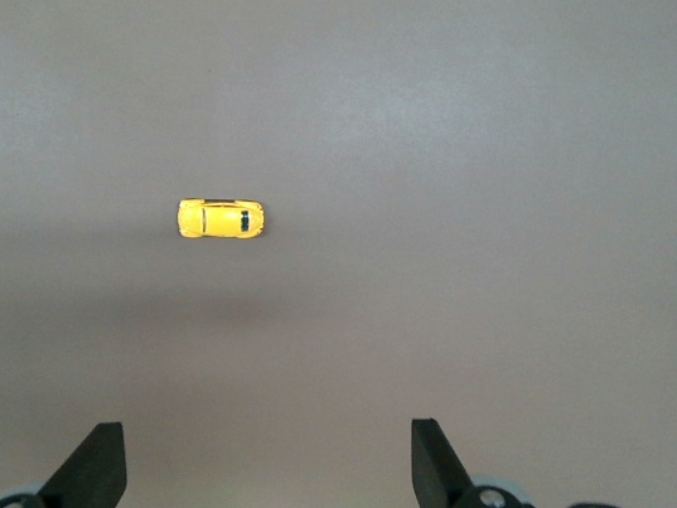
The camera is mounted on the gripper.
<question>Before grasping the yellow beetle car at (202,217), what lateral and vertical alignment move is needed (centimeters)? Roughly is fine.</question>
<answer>left by 10 centimeters; up by 5 centimeters</answer>
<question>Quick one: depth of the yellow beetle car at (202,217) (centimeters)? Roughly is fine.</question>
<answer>58 centimeters</answer>
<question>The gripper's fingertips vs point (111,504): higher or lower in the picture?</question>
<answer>higher</answer>
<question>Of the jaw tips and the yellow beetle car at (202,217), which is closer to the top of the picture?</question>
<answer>the yellow beetle car at (202,217)</answer>
